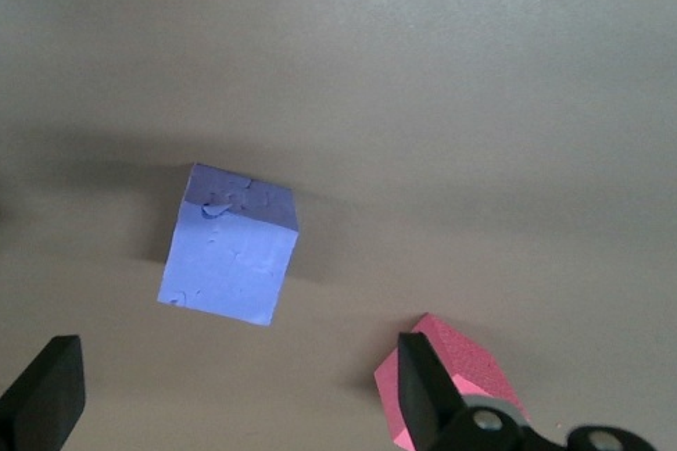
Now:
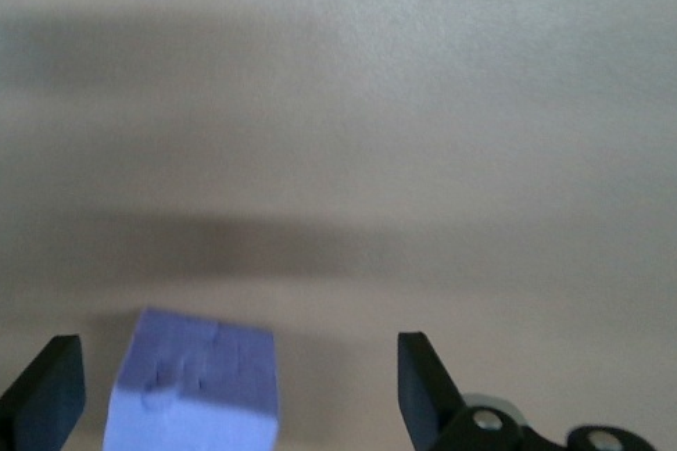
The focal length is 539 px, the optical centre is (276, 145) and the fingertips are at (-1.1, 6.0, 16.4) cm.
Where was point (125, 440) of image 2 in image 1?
[188, 237]
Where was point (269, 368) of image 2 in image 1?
[290, 207]
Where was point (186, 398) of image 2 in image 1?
[233, 212]
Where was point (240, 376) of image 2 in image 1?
[269, 208]
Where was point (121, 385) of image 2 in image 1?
[187, 199]
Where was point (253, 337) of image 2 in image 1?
[276, 189]
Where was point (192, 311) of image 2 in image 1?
[231, 169]
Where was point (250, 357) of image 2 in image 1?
[275, 199]
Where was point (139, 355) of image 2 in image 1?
[196, 187]
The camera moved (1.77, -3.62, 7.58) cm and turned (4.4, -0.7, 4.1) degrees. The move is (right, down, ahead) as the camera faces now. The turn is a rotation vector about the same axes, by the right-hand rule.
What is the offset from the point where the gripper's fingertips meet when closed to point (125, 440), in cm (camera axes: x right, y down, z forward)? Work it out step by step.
Same point in image 1: (188, 237)
Lens distortion: small
Corrected for the turn = (188, 237) rotated by (-4.4, 0.7, -4.1) degrees = (202, 286)
Parallax in y = 286 - 440 = -154 px
Pixels from centre = 286 - 145 = 141 px
Depth = (focal length * move down - pixels from centre * move ahead) / parallax = (539 * (-3.62) - 141 * 7.58) / (-154) = (-1951.18 - 1068.78) / (-154) = -3019.96 / (-154) = 19.6 cm
Right of the camera: about -5.6 cm
Down from the camera: about 10.9 cm
Offset = (right, down, depth) - fingertips = (-5.6, 10.9, 19.6) - (-1.1, 6.0, 16.4) = (-4.5, 4.9, 3.2) cm
Between the fingers? no
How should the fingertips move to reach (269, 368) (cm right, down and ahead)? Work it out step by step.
Same point in image 1: (290, 207)
Lens distortion: small
Corrected for the turn = (290, 207) rotated by (-4.4, 0.7, -4.1) degrees = (303, 248)
Parallax in y = 248 - 368 = -120 px
Pixels from centre = 248 - 145 = 103 px
Depth = (focal length * move down - pixels from centre * move ahead) / parallax = (539 * (-3.62) - 103 * 7.58) / (-120) = (-1951.18 - 780.74) / (-120) = -2731.92 / (-120) = 22.8 cm
Right of the camera = (x - centre x) * depth / focal length = (269 - 276) * 22.8 / 539 = -0.3 cm
Down from the camera = (y - centre y) * depth / focal length = (368 - 145) * 22.8 / 539 = 9.4 cm
Offset = (right, down, depth) - fingertips = (-0.3, 9.4, 22.8) - (-1.1, 6.0, 16.4) = (0.8, 3.4, 6.4) cm
Between the fingers? no
